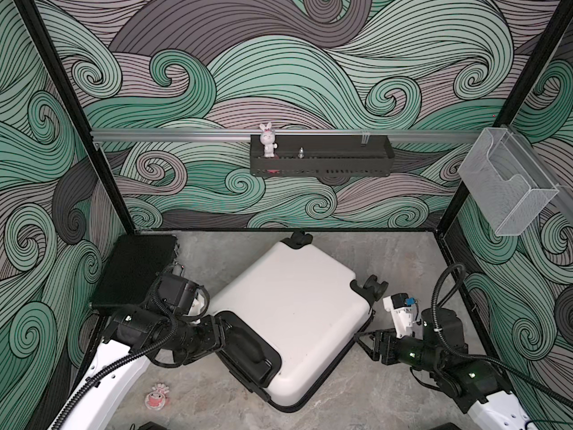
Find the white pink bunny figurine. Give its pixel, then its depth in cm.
(267, 136), 90.1 cm
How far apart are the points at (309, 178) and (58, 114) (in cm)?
76.3
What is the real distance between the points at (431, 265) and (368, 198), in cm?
32.0
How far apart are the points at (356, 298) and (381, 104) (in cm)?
55.5
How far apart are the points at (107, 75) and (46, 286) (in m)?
0.566
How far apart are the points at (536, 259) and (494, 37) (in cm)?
55.8
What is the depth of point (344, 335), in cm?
74.9
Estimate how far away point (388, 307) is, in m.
0.704
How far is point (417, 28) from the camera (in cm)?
78.3
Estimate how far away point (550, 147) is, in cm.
79.5
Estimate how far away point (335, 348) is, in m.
0.728
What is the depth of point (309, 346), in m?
0.713
